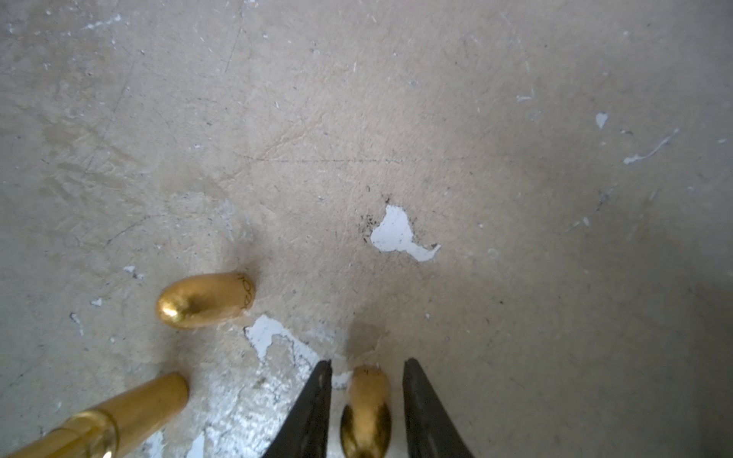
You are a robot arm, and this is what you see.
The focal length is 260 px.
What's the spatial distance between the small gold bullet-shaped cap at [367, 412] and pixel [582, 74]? 17.2 cm
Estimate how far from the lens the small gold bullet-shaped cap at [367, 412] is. 8.3 cm
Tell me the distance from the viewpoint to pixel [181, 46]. 14.0 cm
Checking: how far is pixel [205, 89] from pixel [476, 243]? 15.5 cm
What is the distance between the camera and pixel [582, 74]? 12.7 cm
